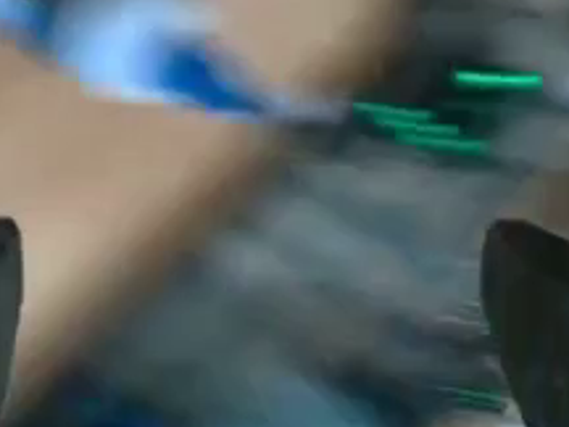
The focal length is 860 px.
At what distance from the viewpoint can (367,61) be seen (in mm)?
603

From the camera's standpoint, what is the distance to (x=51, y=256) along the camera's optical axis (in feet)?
1.344

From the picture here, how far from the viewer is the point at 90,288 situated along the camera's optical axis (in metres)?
0.471

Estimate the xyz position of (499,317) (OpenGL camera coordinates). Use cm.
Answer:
(2.5, -1.2, -10.9)

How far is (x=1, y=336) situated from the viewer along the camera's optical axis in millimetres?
100

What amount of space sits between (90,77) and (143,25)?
0.017 meters

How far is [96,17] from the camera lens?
171mm

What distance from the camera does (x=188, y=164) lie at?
472 mm

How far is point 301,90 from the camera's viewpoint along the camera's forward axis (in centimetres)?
53.6

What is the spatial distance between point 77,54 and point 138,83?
0.047 feet

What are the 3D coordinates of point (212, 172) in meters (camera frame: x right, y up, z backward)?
(-0.045, 0.025, -0.506)

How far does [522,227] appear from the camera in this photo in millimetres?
109

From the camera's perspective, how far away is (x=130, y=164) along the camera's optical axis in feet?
1.367

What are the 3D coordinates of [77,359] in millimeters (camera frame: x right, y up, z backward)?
(-120, -83, -484)
